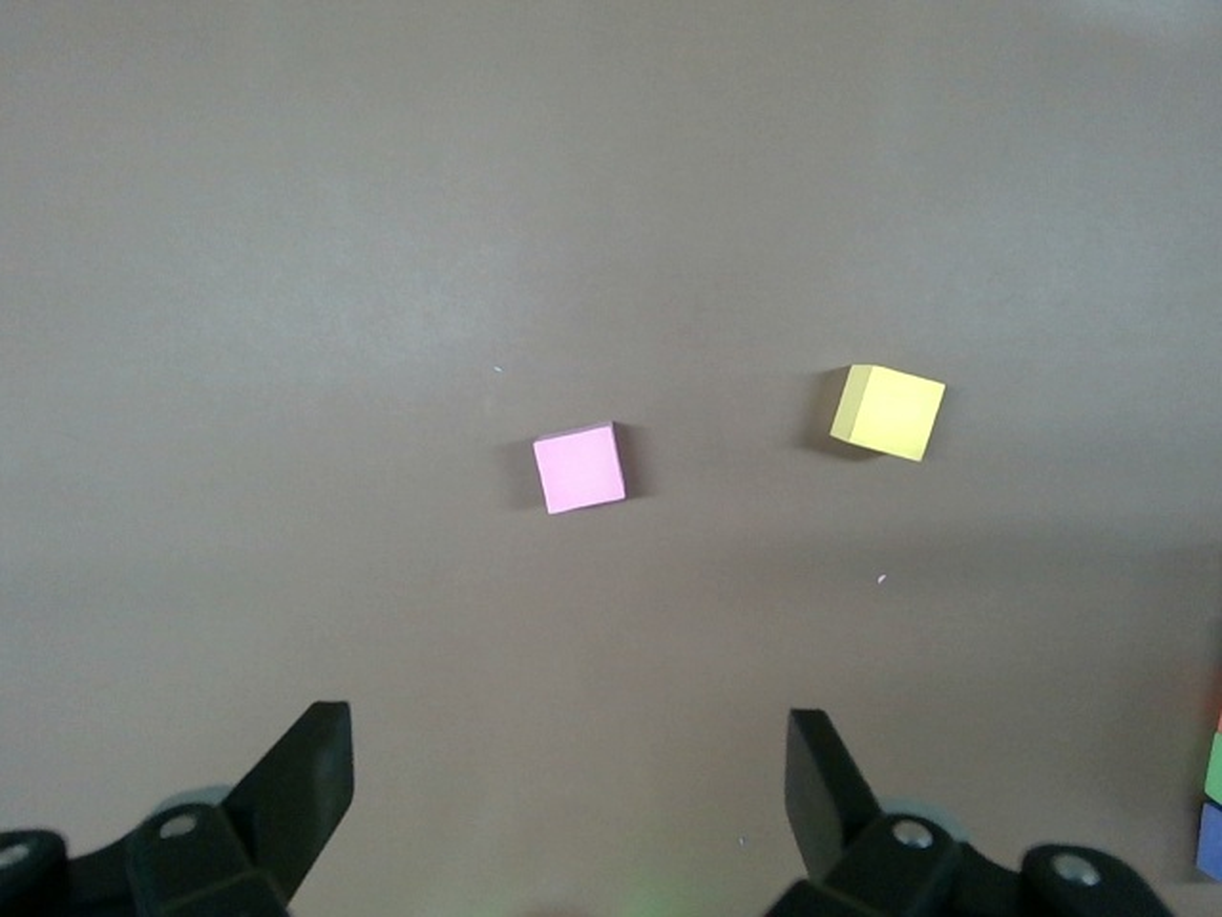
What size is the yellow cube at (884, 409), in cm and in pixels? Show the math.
Physical size: about 7.4 cm
Endpoints: (840, 397), (932, 423)
Size in the image = sqrt((932 - 840)^2 + (423 - 397)^2) = 96 px
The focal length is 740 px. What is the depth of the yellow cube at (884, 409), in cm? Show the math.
Depth = focal length * physical size / size in the image = 740 * 7.4 / 96 = 57.0 cm
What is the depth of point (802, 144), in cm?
60.9
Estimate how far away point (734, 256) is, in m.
0.62
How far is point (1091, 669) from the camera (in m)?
0.67
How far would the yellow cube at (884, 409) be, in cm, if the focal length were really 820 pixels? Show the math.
Depth = focal length * physical size / size in the image = 820 * 7.4 / 96 = 63.2 cm
